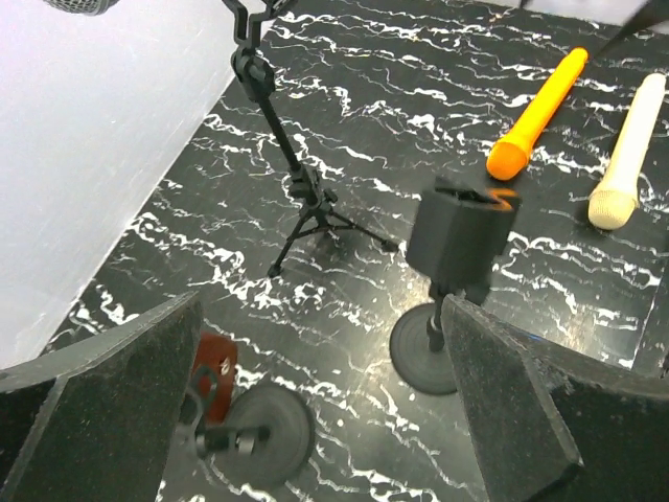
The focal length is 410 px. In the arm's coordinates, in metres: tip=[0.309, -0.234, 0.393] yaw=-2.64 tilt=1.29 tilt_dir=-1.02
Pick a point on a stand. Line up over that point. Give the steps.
Stand: pixel (254, 72)
Going straight down, the gripper lands at: (385, 395)
Offset right in the image: about -0.067 m
Offset up in the image: about 0.204 m
Image right, in the arm's axes = (cos(yaw), sin(yaw)) = (cos(-2.64), sin(-2.64)) = (-0.877, -0.481)
Image up, in the arm's axes = (-sin(yaw), cos(yaw)) = (0.481, -0.877)
Move = offset right * image right + offset up * image up = -0.067 * (-0.877, -0.481) + 0.204 * (0.481, -0.877) = (0.157, -0.147) m
Target = tip + move = (0.309, -0.234) + (0.157, -0.147) = (0.466, -0.381) m
Distance to move = sqrt(0.157^2 + (-0.147)^2) = 0.215 m
Lined up to begin with (within 0.02 m)? 0.215 >= 0.02, so no
